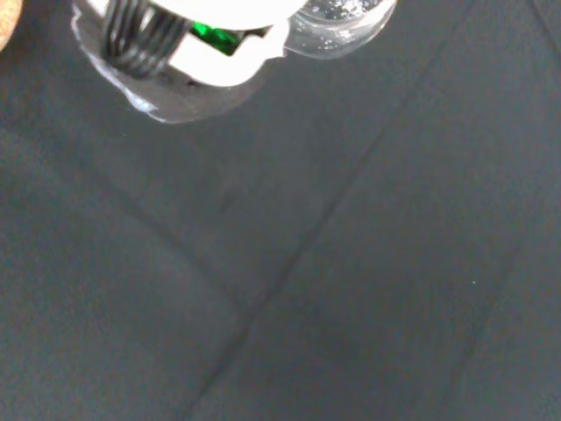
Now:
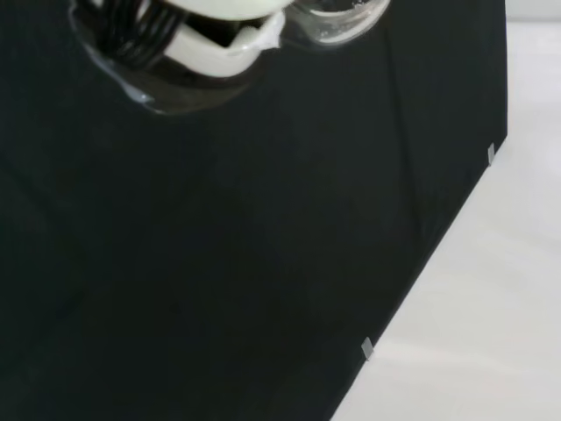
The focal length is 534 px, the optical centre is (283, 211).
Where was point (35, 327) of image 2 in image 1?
[196, 390]
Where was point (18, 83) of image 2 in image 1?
[133, 143]
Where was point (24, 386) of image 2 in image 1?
out of view
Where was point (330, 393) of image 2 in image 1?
out of view
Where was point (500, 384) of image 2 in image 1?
out of view
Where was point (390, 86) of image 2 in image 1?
[549, 66]
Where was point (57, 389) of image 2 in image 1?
out of view
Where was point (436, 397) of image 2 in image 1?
out of view
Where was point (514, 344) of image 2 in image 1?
out of view
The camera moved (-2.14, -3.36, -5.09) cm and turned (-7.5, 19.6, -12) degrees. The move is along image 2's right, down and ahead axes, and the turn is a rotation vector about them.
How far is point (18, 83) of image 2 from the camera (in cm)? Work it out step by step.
Match in image 1: (133, 143)
Lens distortion: small
Without the rotation = (133, 143) rotated by (7.5, -19.6, 12) degrees = (-72, -7)
Disparity in x = -72 − 18 = -90 px
Pixels from centre = -72 − 283 = -355 px
Depth = (focal length × move right − pixels from centre × move ahead) / disparity = (534 × (-2.14) − (-355) × (-5.09)) / (-90) = (-1142.76 − 1806.95) / (-90) = -2949.71 / (-90) = 32.8 cm
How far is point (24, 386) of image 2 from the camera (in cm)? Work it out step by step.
Match in image 1: out of view, so can't triangulate
Depth by eye ≈ 37.9 cm
